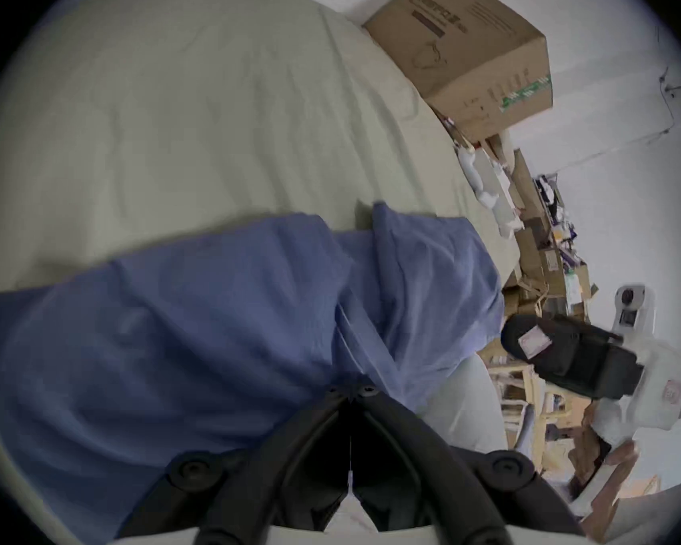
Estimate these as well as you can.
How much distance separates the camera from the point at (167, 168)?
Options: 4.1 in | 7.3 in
4.1 in
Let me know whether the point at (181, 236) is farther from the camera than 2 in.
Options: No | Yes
Yes
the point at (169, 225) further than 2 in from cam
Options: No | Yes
Yes
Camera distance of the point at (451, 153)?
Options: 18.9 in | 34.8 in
18.9 in
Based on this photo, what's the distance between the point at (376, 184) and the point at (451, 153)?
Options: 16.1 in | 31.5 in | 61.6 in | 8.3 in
16.1 in
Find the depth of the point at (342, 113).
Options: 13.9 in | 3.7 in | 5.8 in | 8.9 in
8.9 in
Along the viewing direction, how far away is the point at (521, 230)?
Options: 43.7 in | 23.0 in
43.7 in
